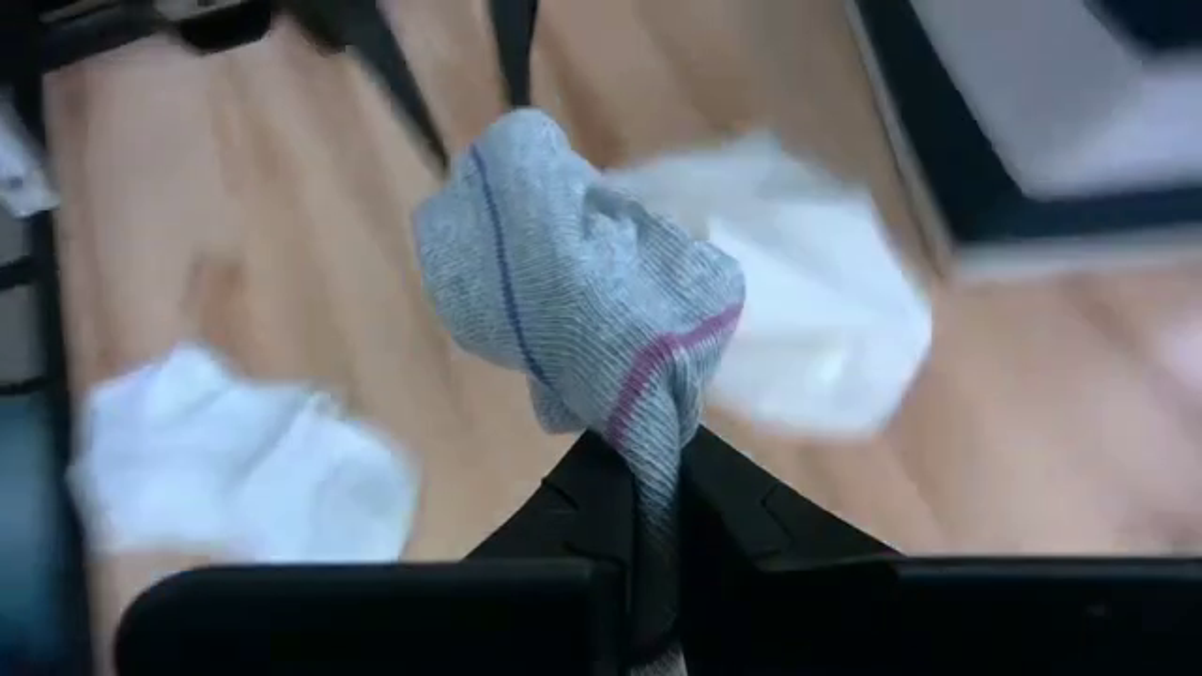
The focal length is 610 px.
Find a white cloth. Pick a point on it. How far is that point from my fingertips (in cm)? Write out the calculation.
Where the fingertips would meet: at (654, 444), depth ≈ 10.9 cm
White cloth: at (228, 468), depth ≈ 26.9 cm
Ahead = object depth − fingertip depth = 26.9 − 10.9 = 16.0 cm
Right of the fingertips ≈ -17.4 cm
Down from the fingertips ≈ 3.8 cm
Distance = √(ahead² + right² + down²) = √(16.0² + (-17.4)² + 3.8²) = 23.9 cm
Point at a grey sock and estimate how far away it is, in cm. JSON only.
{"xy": [583, 293], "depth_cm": 9.8}
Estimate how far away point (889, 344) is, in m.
0.267
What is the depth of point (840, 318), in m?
0.267
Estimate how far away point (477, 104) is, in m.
0.354
